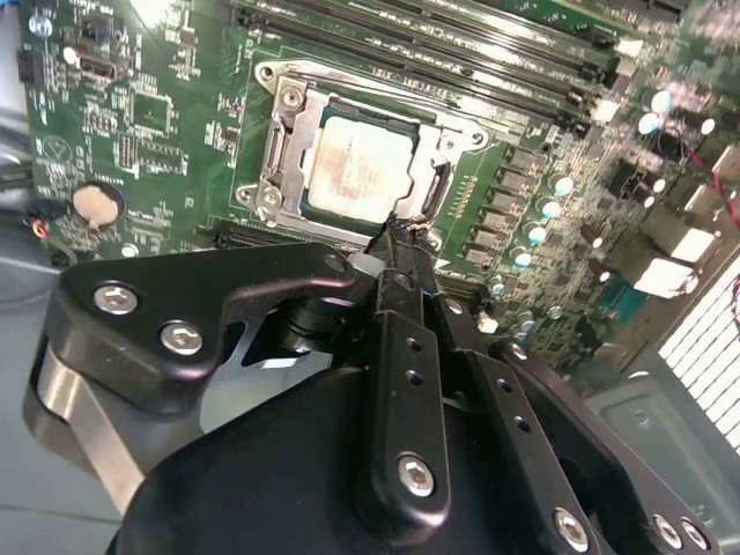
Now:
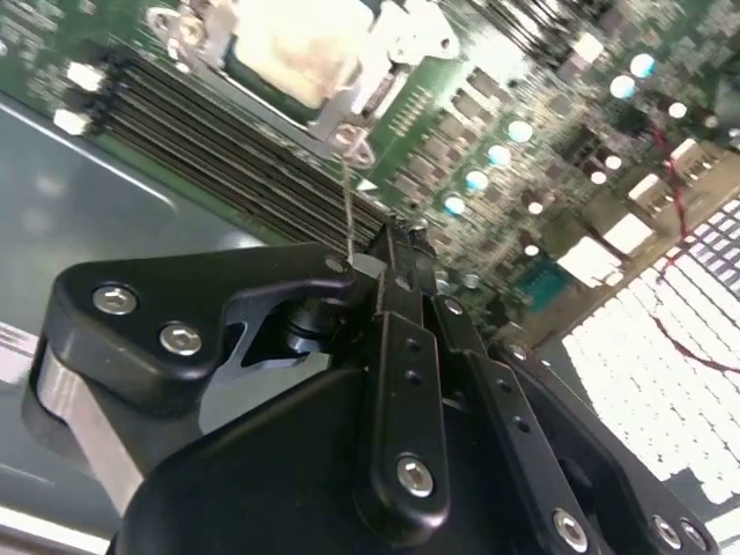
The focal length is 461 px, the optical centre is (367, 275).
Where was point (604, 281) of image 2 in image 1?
[681, 290]
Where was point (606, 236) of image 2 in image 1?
[672, 252]
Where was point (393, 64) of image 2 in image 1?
[437, 168]
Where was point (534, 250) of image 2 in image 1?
[606, 275]
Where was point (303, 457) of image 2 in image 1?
on the gripper
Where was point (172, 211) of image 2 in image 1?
hidden
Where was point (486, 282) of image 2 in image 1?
[569, 309]
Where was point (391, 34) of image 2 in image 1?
[431, 147]
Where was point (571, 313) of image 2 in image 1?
[660, 323]
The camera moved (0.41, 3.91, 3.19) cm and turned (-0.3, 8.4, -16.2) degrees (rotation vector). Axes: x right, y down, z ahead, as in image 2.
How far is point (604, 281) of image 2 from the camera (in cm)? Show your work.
Match in image 1: (681, 290)
Lens distortion: small
Corrected for the turn = (681, 290) rotated by (0.3, -8.4, 16.2) degrees = (577, 358)
Parallax in y = 358 - 281 = 77 px
Pixels from centre = 358 - 275 = 83 px
Depth = (focal length × move down - pixels from centre × move ahead) / parallax = (461 × 3.91 - 83 × 3.19) / 77 = (1802.51 - 264.77) / 77 = 1537.74 / 77 = 20.0 cm
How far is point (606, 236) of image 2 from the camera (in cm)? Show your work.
Match in image 1: (672, 252)
Lens distortion: small
Corrected for the turn = (672, 252) rotated by (0.3, -8.4, 16.2) degrees = (579, 322)
Parallax in y = 322 - 236 = 86 px
Pixels from centre = 322 - 275 = 47 px
Depth = (focal length × move down - pixels from centre × move ahead) / parallax = (461 × 3.91 - 47 × 3.19) / 86 = (1802.51 - 149.93) / 86 = 1652.58 / 86 = 19.2 cm
